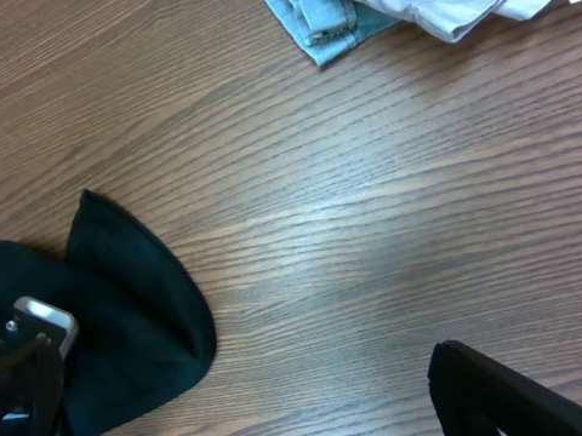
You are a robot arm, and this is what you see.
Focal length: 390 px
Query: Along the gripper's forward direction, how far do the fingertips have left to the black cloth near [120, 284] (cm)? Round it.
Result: 23 cm
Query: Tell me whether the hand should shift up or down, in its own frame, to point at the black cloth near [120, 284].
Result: down
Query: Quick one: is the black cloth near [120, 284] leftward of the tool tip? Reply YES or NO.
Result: YES
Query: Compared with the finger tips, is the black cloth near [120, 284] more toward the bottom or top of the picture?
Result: top
